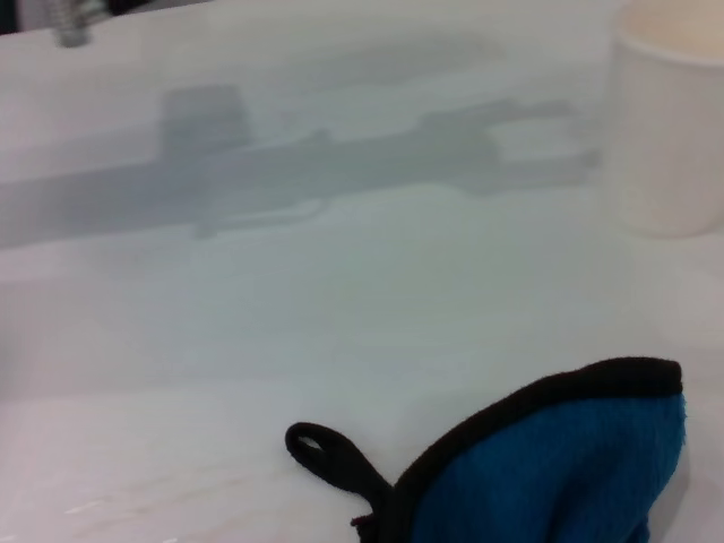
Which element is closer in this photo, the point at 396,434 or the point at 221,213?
the point at 396,434

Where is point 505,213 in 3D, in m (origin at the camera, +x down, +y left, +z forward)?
(-0.031, -0.070, 0.353)

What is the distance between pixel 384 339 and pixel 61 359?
0.490 ft

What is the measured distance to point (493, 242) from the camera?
339 mm

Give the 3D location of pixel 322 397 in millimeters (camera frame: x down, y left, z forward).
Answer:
(52, 20, 287)

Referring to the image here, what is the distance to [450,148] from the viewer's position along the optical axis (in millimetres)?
397

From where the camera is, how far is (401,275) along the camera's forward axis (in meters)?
0.329

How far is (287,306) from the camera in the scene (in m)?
0.322

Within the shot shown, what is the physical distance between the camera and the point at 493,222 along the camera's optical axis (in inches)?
13.73

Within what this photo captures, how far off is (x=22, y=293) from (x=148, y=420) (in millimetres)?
113

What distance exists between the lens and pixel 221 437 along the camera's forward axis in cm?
28.2

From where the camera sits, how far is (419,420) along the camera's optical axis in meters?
0.277

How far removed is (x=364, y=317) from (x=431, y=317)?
1.20 inches

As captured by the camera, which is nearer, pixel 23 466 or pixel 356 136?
pixel 23 466

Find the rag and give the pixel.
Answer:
(556, 468)

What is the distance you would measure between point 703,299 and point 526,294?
0.253 feet

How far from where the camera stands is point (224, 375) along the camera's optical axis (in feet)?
0.987

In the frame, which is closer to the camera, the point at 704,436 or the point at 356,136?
the point at 704,436
